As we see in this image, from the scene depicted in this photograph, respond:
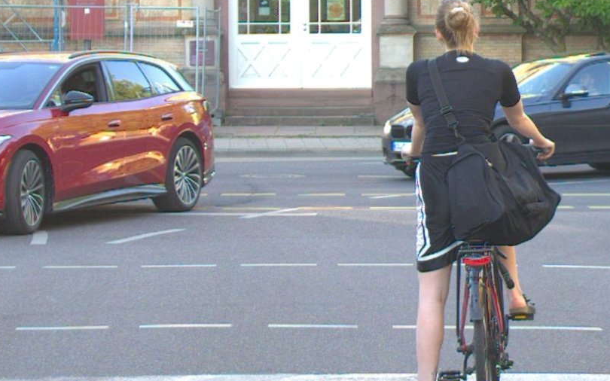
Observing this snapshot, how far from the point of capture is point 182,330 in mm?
14253

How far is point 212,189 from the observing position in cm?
2450

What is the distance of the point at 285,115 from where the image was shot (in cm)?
4694

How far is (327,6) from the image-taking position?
47.9m

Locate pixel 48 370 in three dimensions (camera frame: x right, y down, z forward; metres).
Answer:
(-1.25, 0.87, 12.62)

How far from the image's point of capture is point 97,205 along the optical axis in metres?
22.6

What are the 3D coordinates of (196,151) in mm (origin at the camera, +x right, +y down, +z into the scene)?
(-1017, -359, 24098)

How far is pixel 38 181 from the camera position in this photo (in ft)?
71.4

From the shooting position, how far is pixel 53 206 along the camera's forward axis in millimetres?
21759

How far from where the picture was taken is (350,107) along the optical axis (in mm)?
47098

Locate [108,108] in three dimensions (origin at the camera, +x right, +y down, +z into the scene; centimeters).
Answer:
(-172, -72, 2257)

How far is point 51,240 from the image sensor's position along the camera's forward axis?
2129cm
